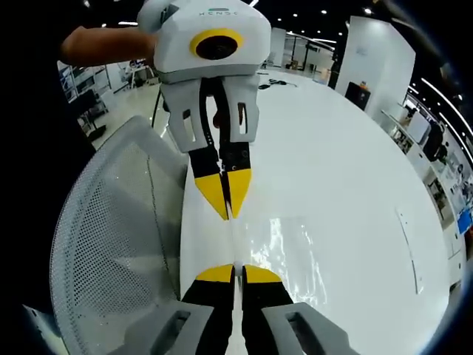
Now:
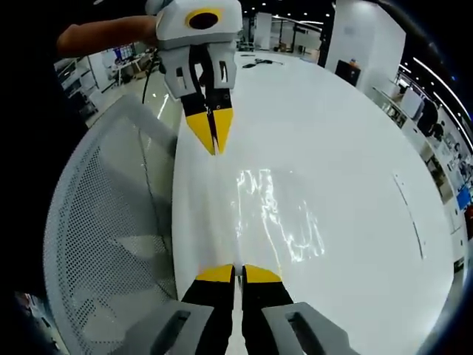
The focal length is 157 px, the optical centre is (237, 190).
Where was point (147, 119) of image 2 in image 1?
[156, 146]
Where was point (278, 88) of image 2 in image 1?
[290, 115]
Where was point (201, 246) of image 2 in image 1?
hidden
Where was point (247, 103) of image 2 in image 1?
[259, 133]
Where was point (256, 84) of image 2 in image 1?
[269, 109]
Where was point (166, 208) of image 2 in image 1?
[174, 244]
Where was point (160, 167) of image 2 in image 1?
[168, 200]
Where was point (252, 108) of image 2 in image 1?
[265, 139]
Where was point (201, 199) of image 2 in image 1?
[210, 241]
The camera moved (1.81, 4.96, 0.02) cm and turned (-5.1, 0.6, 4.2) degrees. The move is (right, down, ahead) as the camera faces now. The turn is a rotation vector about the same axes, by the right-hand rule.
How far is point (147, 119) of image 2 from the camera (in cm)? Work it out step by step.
Match in image 1: (156, 146)
Lens distortion: too large to triangulate
Estimated depth ≈ 26.5 cm
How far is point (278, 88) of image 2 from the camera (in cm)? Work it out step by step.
Match in image 1: (290, 115)
Lens distortion: too large to triangulate
Estimated depth ≈ 50.1 cm
